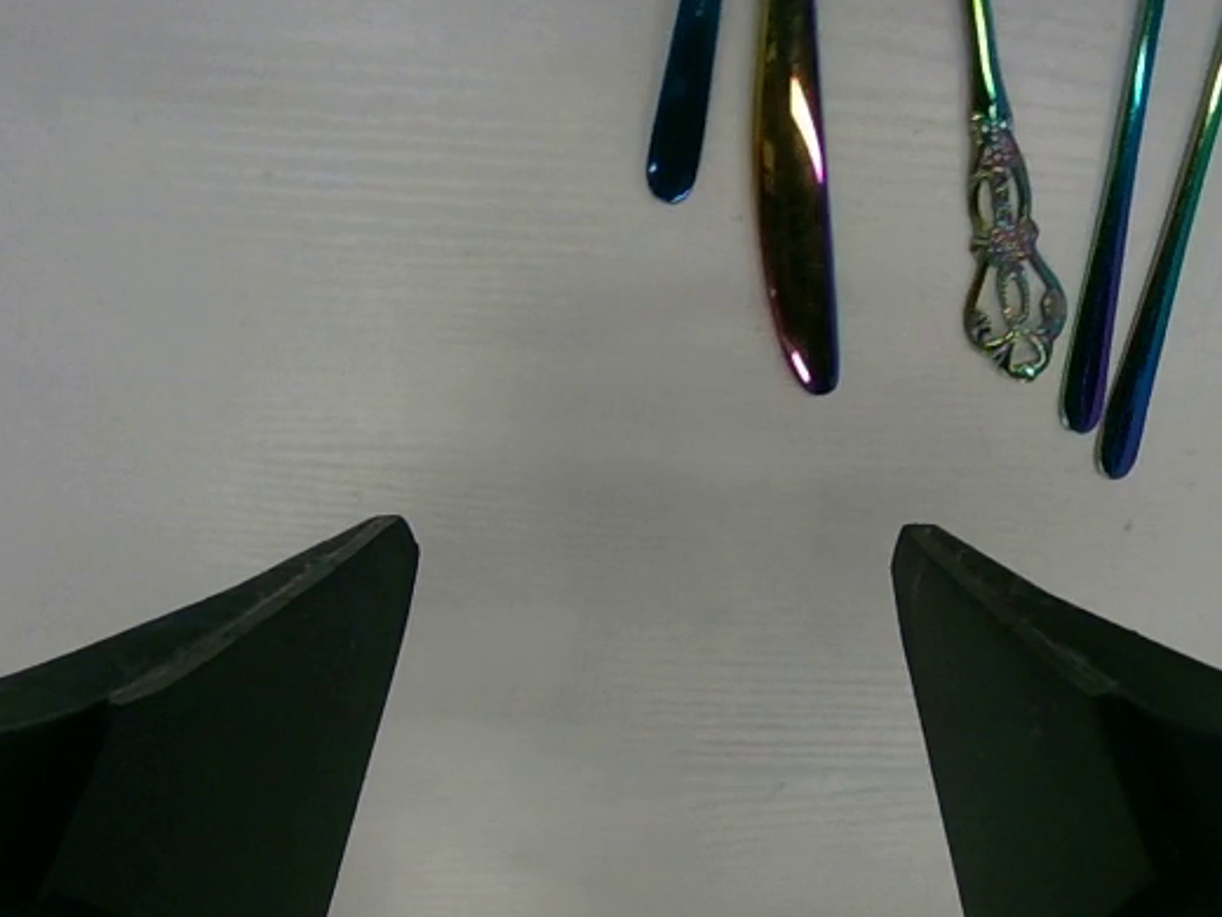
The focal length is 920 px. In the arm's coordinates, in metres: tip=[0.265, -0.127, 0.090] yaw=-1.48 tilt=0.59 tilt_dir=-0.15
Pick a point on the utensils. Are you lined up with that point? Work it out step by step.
Utensils: at (790, 210)
Going straight down, the gripper lands at: (613, 410)
Offset right in the image ≈ 0.040 m
Offset up in the image ≈ 0.048 m
Image right, in the arm's axes = (cos(yaw), sin(yaw)) = (cos(-1.48), sin(-1.48)) = (0.091, -0.996)
Image up, in the arm's axes = (-sin(yaw), cos(yaw)) = (0.996, 0.091)
Move = offset right × image right + offset up × image up = 0.040 × (0.091, -0.996) + 0.048 × (0.996, 0.091) = (0.051, -0.035) m
Target = tip + move = (0.265, -0.127) + (0.051, -0.035) = (0.316, -0.162) m
Distance to move = √(0.051² + (-0.035)²) = 0.062 m
Lined up (within 0.02 m)? 0.062 ≥ 0.02, so no
